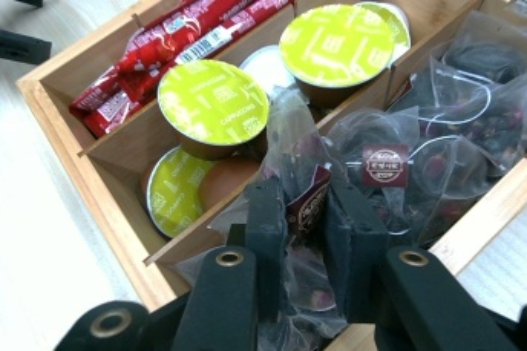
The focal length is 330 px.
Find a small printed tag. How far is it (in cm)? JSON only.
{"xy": [383, 172], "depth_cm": 15.2}
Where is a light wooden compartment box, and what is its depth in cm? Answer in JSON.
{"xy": [106, 163], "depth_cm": 17.3}
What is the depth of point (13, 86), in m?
0.30
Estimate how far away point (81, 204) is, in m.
0.24
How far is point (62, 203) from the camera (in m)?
0.24
